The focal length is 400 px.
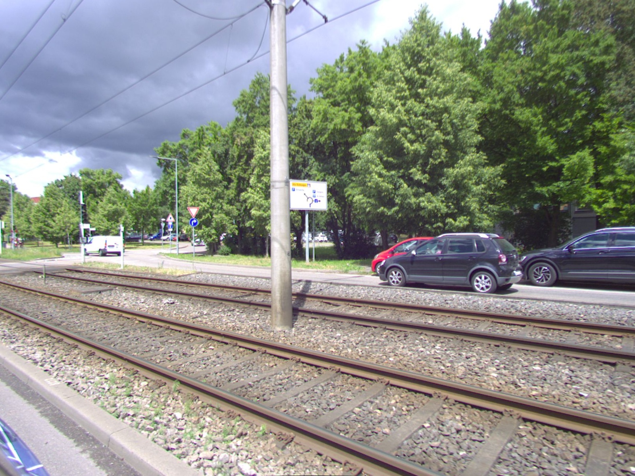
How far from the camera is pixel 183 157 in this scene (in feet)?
135

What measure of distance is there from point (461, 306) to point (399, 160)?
983 cm

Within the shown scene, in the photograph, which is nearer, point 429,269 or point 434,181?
point 429,269

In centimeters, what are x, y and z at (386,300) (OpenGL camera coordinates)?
(159, -140, -913)

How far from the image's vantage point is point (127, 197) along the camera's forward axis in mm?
62368

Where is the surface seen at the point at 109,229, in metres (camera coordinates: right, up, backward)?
(-28.50, 1.21, -54.10)

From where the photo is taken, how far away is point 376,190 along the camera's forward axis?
16.6 meters

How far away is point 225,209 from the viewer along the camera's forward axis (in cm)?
3112

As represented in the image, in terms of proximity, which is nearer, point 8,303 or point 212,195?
point 8,303

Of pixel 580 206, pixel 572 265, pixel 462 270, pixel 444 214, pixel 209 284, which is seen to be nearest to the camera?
pixel 462 270

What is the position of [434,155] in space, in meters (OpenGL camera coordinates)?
(5.16, 3.52, -17.39)

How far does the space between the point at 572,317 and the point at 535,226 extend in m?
21.4

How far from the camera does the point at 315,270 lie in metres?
17.1

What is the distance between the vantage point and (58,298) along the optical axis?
1096cm

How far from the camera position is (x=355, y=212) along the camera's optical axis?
18116mm

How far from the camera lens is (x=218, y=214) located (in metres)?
31.6

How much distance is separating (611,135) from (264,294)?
17.5 meters

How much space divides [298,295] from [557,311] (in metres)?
5.60

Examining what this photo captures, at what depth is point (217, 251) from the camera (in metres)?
42.8

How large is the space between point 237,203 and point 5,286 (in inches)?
947

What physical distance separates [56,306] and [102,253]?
29173 mm

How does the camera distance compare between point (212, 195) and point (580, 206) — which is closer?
point (580, 206)

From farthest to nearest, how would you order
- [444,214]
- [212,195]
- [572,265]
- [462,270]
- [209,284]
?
1. [212,195]
2. [444,214]
3. [209,284]
4. [572,265]
5. [462,270]
